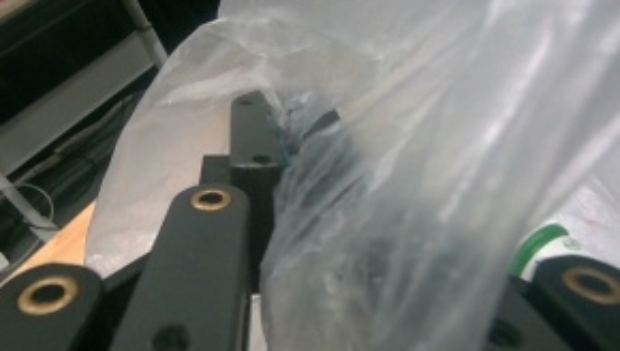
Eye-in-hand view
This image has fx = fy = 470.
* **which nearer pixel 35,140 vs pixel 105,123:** Pixel 35,140.
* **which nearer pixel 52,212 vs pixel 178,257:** Pixel 178,257.
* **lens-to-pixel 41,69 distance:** 1.47 m.
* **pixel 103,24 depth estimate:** 1.60 m.
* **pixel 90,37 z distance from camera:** 1.58 m.
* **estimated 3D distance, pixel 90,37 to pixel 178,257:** 1.78 m.
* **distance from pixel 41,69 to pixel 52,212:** 0.51 m.
